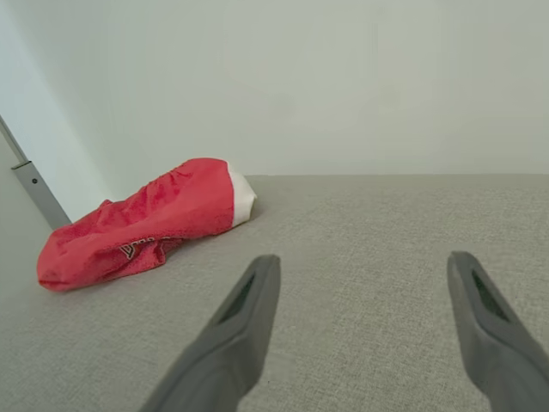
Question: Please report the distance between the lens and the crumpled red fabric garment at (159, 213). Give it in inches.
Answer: Roughly 17.3 in from the viewpoint.

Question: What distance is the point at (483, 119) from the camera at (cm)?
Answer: Maybe 52.5 cm.

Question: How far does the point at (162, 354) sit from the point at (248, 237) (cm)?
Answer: Best guess: 13.9 cm.

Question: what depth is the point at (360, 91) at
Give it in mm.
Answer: The point at (360, 91) sits about 629 mm away.

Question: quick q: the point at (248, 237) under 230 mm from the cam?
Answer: no

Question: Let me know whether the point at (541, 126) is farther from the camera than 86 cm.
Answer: no

